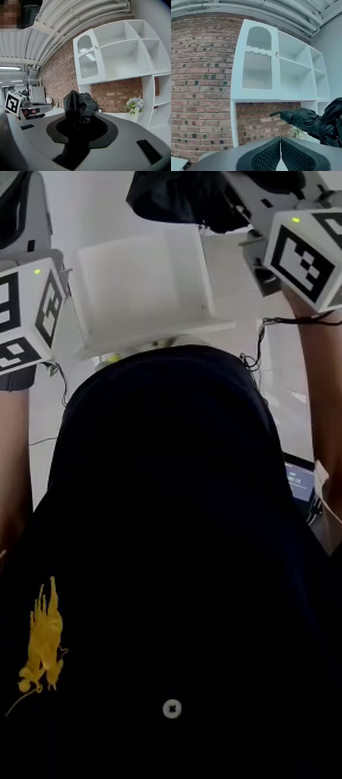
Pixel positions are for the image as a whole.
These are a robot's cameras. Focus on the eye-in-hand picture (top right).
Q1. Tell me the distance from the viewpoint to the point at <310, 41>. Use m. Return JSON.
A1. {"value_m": 1.344}

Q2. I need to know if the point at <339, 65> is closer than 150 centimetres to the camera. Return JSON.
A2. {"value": true}

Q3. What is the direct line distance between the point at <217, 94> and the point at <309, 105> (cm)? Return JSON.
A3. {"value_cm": 90.0}

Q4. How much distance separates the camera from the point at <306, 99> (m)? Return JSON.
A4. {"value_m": 0.545}

